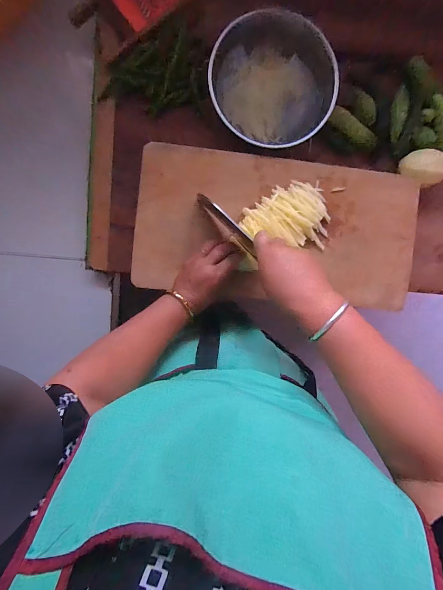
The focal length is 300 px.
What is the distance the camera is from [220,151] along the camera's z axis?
484 millimetres

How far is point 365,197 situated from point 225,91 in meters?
0.304

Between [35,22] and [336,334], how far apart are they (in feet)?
3.364

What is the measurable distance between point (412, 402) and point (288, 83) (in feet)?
1.708

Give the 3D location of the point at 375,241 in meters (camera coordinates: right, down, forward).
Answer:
(0.261, -0.092, 0.504)

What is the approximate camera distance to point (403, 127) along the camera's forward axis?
20.68 inches

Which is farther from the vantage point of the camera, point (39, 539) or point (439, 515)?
point (439, 515)

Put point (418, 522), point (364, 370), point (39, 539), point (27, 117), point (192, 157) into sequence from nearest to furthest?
1. point (39, 539)
2. point (418, 522)
3. point (364, 370)
4. point (192, 157)
5. point (27, 117)

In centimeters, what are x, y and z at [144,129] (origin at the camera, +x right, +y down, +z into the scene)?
(-13.6, -29.4, 52.7)

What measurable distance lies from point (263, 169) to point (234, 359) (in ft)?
1.009

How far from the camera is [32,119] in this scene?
0.805m

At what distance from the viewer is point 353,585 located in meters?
0.147

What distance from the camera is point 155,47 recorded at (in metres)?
0.501

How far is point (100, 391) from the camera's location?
0.315 m

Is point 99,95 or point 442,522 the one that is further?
point 99,95

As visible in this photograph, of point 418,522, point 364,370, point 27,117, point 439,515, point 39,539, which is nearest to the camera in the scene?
point 39,539

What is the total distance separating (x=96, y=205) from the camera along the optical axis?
0.525m

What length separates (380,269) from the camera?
0.511 m

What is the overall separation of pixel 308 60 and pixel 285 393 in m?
0.529

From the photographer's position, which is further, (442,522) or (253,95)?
(253,95)

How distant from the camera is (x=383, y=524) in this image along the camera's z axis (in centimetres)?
18.0

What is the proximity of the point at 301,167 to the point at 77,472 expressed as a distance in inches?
19.69

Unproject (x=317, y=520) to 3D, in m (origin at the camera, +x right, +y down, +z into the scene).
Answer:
(0.055, 0.129, 0.169)
